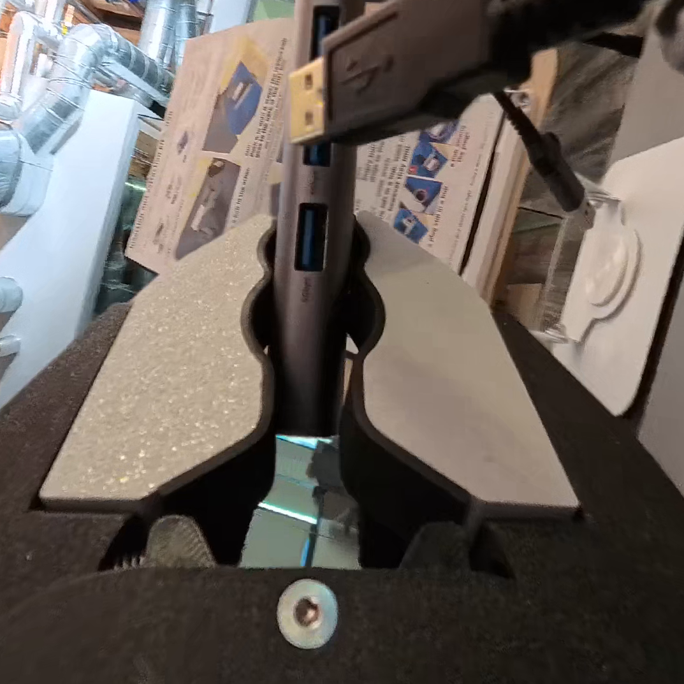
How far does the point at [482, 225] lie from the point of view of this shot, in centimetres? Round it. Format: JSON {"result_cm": 37}
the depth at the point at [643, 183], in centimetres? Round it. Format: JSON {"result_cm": 44}
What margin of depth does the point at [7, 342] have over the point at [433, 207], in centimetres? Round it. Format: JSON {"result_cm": 235}
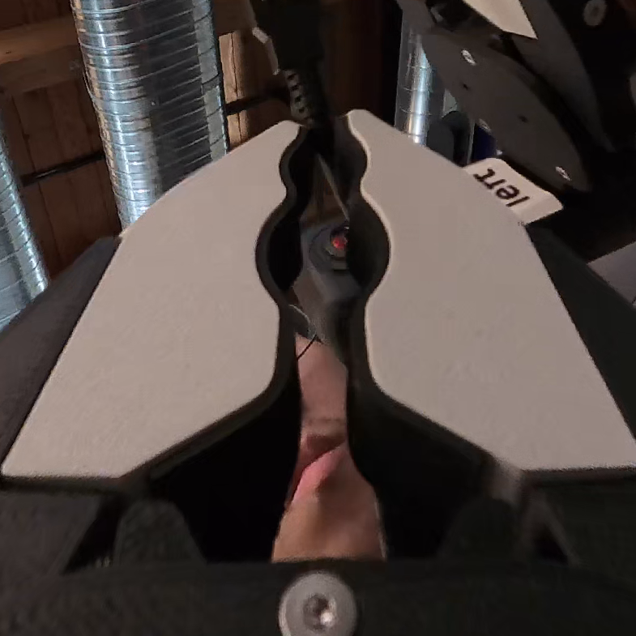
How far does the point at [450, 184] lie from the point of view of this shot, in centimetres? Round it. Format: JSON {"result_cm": 10}
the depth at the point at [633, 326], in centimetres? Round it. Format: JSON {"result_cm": 8}
